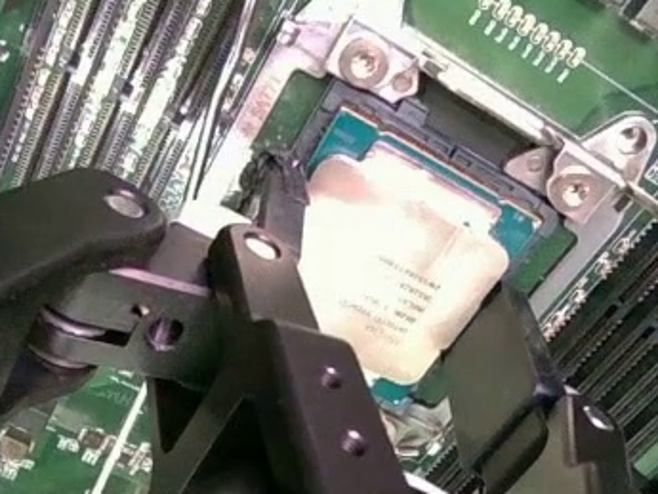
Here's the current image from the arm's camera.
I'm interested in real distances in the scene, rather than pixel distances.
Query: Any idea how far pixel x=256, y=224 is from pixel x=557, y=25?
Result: I'd say 0.064 metres.
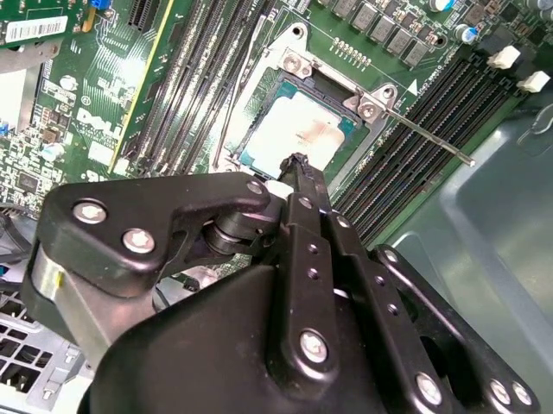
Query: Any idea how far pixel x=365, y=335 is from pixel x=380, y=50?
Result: I'd say 0.142 metres.
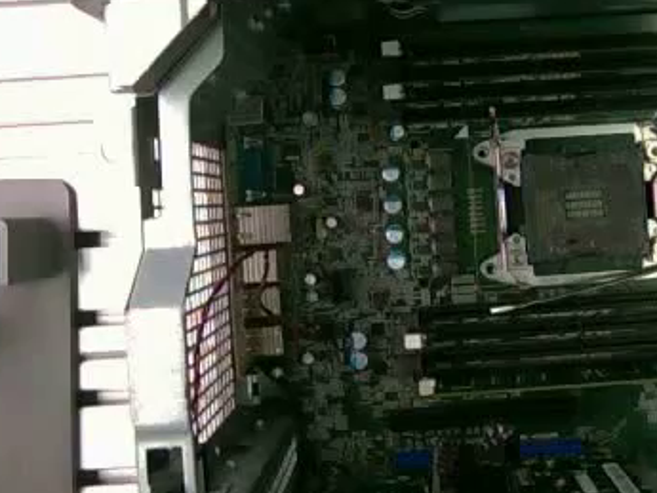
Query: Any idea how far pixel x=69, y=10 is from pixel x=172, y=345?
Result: I'd say 0.243 metres.
